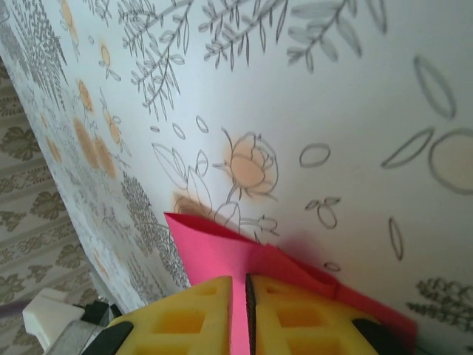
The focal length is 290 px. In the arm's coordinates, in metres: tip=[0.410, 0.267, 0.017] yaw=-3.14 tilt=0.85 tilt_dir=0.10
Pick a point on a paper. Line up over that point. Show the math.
Paper: pixel (215, 248)
Where the gripper would land: (246, 284)
Error right in the image ~ -0.015 m
Error up in the image ~ 0.006 m
Image right, in the arm's axes = (cos(yaw), sin(yaw)) = (cos(-3.14), sin(-3.14)) = (-1.000, -0.002)
Image up, in the arm's axes = (-sin(yaw), cos(yaw)) = (0.002, -1.000)
Move = error right * image right + error up * image up = -0.015 * (-1.000, -0.002) + 0.006 * (0.002, -1.000) = (0.015, -0.006) m
New position = tip + move = (0.410, 0.267) + (0.015, -0.006) = (0.425, 0.261) m
Distance to move = sqrt(0.015**2 + (-0.006)**2) = 0.016 m
Lined up before the move (within 0.02 m)? 0.016 < 0.02, so yes
